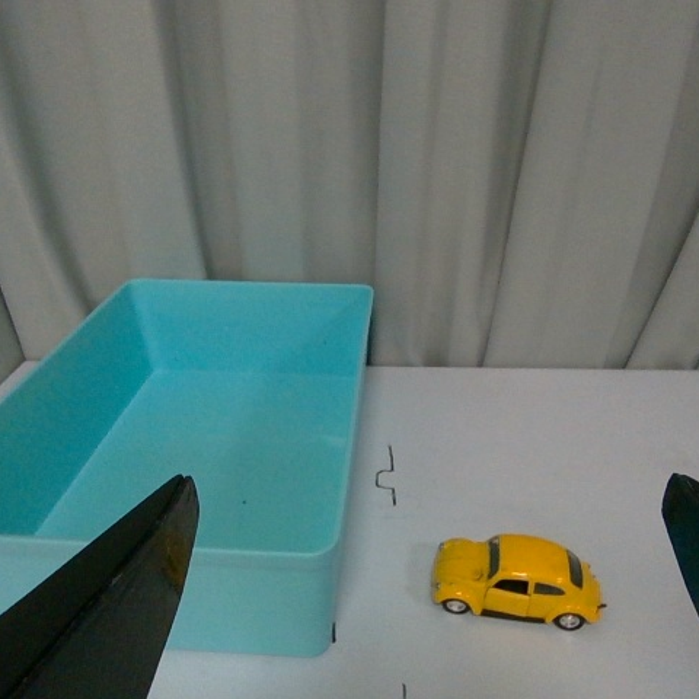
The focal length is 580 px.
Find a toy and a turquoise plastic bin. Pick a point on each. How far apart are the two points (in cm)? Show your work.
Toy: pixel (510, 575), depth: about 35.1 cm
Turquoise plastic bin: pixel (274, 392), depth: about 57.3 cm
Difference across the image: about 20.4 cm
Depth difference = 57.3 - 35.1 = 22.2 cm
Distance = sqrt(difference across the image^2 + depth difference^2) = sqrt(20.4^2 + 22.2^2) = 30.1 cm
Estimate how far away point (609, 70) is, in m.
0.45
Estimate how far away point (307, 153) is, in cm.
50.5
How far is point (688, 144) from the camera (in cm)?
49.4
